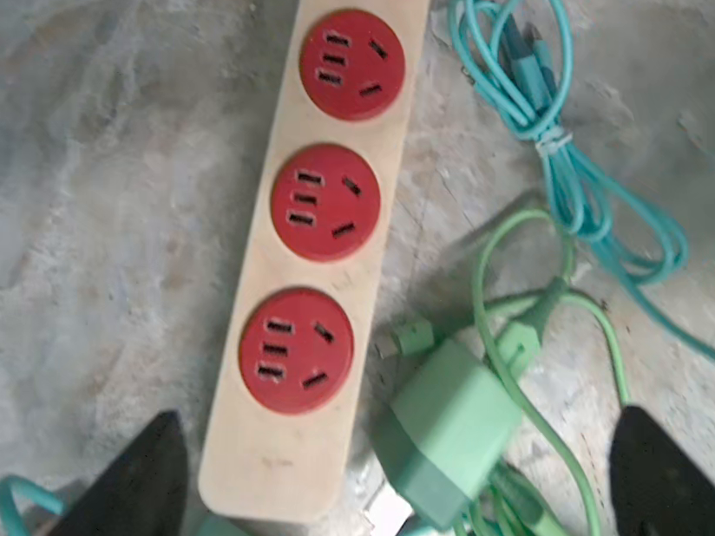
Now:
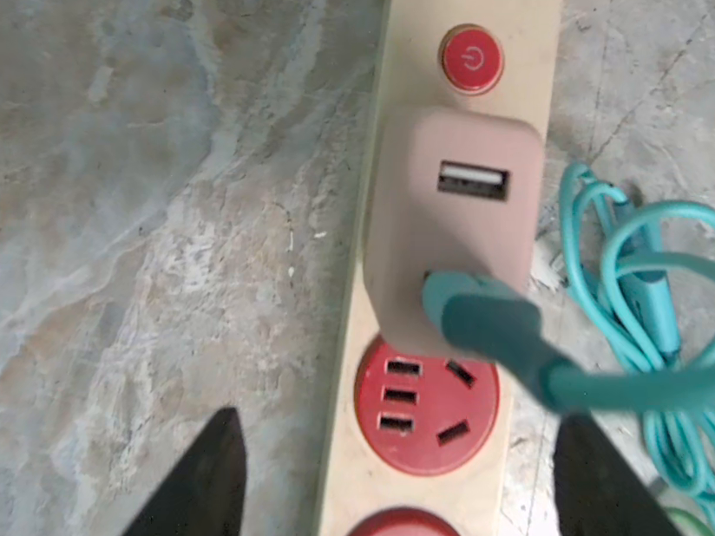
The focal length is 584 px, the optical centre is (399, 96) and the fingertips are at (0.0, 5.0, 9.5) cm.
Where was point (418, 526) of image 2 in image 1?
[340, 154]
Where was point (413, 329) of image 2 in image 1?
out of view
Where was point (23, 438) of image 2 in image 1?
[26, 106]
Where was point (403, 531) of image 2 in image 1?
[328, 156]
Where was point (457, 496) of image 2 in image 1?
[370, 142]
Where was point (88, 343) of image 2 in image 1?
[87, 40]
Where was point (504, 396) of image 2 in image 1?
[408, 76]
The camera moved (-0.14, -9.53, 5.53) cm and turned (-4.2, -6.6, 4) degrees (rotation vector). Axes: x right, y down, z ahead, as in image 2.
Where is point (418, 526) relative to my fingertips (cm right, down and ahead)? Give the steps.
In image 1: (340, 154)
Lens distortion: small
Without the rotation = (340, 154) rotated by (4.2, 6.6, -4) degrees = (410, 112)
Shift in y = 112 - 526 = -414 px
Pixels from centre = 112 - 96 = 16 px
Depth = (focal length · move down - pixels from centre · move ahead) / shift = (584 · (-9.53) - 16 · 5.53) / (-414) = (-5565.52 - 88.48) / (-414) = -5654 / (-414) = 13.7 cm
Right of the camera ≈ 0.5 cm
Down from the camera ≈ 9.5 cm
Offset = (right, down, depth) - fingertips = (0.5, 9.5, 13.7) - (0.0, 5.0, 9.5) = (0.5, 4.5, 4.2) cm
Is that point where the fingertips would close? no
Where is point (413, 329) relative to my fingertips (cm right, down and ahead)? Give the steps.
In image 1: out of view, so can't triangulate
Estimated depth ≈ 13.5 cm
Right of the camera ≈ 0.3 cm
Down from the camera ≈ 5.0 cm
Offset = (right, down, depth) - fingertips = (0.3, 5.0, 13.5) - (0.0, 5.0, 9.5) = (0.3, 0.0, 4.0) cm
Is that point where the fingertips would close? no
